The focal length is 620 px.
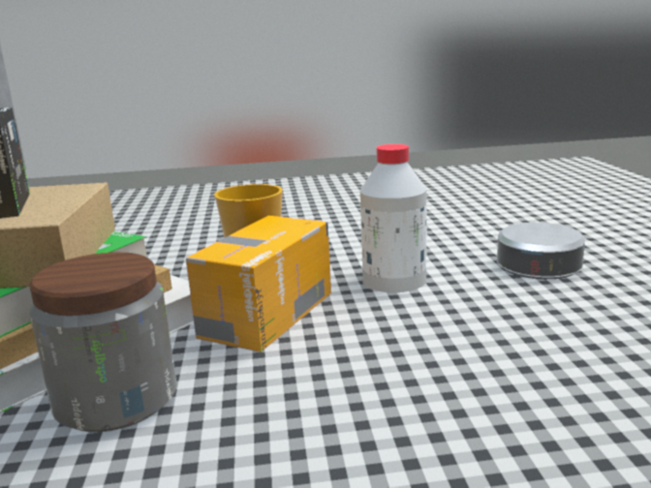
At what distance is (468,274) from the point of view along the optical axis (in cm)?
62.6

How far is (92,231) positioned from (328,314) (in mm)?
209

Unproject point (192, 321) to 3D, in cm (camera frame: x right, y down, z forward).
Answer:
(-11.7, 6.9, 55.2)

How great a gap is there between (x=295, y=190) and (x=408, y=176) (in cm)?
44.5

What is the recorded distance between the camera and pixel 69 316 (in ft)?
1.24

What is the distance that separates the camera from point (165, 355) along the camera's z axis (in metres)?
0.42

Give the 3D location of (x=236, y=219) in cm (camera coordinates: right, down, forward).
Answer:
(-8.6, -2.4, 60.9)

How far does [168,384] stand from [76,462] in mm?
73

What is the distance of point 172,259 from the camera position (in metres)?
0.71

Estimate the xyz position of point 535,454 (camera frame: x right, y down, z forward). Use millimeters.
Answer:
(122, 123, 360)

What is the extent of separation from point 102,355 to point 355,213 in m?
0.52

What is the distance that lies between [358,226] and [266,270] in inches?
12.88

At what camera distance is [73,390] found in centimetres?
39.0

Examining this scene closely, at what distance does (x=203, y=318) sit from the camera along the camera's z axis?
0.51 metres

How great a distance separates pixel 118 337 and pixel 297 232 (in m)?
0.20

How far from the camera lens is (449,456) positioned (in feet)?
1.19

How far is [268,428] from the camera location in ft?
1.31

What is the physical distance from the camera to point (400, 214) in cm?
56.7
